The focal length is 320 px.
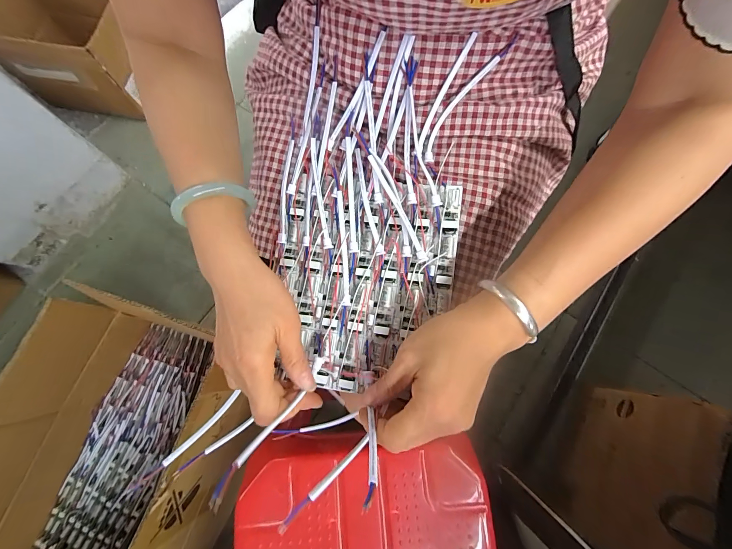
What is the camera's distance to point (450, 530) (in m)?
0.345

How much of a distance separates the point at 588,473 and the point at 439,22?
897mm

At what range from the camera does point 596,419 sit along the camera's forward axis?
0.750 meters

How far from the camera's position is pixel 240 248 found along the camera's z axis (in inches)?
9.88

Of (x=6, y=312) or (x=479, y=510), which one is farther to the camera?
(x=6, y=312)

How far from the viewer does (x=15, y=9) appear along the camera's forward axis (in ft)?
2.905

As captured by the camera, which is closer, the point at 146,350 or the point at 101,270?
the point at 146,350

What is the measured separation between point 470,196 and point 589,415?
2.461 ft

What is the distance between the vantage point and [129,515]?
0.587 meters

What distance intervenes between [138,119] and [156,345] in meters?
0.829

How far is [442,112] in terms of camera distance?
0.316 meters

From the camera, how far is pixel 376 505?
0.347 meters

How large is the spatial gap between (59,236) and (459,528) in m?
1.179

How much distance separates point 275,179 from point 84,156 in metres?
0.840

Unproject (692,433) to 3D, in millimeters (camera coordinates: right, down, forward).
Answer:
(544, 266, 537)

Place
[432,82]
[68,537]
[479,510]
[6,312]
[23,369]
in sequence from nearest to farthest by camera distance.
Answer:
[432,82] → [479,510] → [23,369] → [68,537] → [6,312]

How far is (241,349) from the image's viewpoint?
0.234m

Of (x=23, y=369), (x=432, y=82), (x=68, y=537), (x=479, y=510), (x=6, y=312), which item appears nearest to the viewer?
(x=432, y=82)

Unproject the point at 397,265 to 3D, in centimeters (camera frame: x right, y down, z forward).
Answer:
(3.1, -0.9, 31.5)

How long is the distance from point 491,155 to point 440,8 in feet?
0.489

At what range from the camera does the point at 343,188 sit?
1.055 feet

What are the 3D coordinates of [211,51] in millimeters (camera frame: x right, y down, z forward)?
(-142, -204, 289)

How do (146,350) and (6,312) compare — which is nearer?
(146,350)
